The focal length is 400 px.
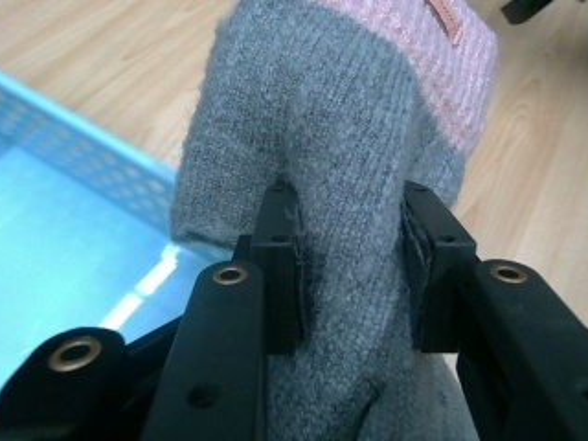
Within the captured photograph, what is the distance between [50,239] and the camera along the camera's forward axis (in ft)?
0.852

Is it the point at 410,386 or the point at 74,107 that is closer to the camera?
the point at 410,386

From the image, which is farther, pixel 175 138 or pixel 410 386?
pixel 175 138

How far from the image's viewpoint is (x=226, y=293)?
7.2 centimetres

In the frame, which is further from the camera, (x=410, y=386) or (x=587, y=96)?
(x=587, y=96)

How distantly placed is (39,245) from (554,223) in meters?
0.351

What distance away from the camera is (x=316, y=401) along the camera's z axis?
8.5 cm

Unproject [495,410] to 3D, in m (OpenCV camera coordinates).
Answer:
(0.033, 0.031, 0.063)

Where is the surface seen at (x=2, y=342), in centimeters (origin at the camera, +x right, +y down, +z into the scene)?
(-16.3, 6.9, 23.3)

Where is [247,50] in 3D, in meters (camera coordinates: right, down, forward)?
(-0.012, -0.044, 0.105)

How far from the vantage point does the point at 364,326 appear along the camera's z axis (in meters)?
0.085

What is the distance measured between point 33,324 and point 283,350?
0.705 feet

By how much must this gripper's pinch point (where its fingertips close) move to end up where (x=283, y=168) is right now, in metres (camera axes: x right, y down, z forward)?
(-0.014, -0.010, 0.003)

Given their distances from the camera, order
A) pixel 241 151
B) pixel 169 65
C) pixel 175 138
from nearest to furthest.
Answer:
pixel 241 151 < pixel 175 138 < pixel 169 65

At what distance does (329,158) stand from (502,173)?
0.255 m

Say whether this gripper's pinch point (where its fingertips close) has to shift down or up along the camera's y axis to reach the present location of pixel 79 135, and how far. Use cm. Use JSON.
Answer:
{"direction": "up", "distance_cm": 3.8}

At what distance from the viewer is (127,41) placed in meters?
0.338

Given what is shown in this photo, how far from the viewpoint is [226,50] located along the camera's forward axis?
0.109 metres

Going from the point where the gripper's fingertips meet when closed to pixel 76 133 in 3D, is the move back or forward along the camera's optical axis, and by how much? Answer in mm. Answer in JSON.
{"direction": "forward", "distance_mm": 97}

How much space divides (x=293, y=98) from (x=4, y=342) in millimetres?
232

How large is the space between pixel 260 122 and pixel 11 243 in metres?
0.228

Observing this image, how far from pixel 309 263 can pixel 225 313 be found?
1.18 inches

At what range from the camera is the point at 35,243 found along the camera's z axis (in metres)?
0.258

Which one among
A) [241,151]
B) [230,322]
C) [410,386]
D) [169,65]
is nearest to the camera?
[230,322]

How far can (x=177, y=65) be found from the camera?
0.329 m

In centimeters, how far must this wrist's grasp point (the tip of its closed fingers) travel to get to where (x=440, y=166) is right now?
3.5

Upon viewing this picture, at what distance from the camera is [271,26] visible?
103mm
